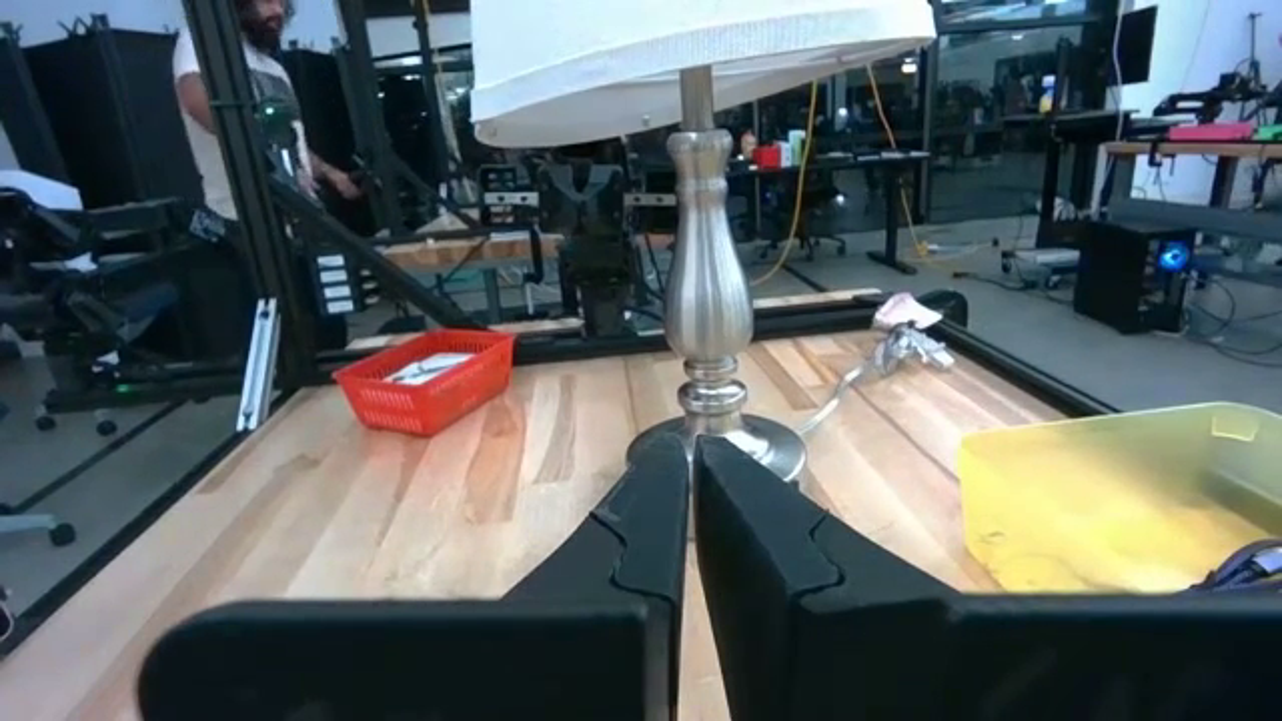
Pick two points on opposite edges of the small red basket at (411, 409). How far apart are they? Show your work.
Physical span ≈ 16.8 cm
Edge pixels: (357, 415), (513, 348)
Apparent span = √((513 − 357)² + (415 − 348)²) = 170 px
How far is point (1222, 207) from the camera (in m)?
2.915
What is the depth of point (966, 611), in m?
0.038
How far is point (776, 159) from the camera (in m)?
4.107
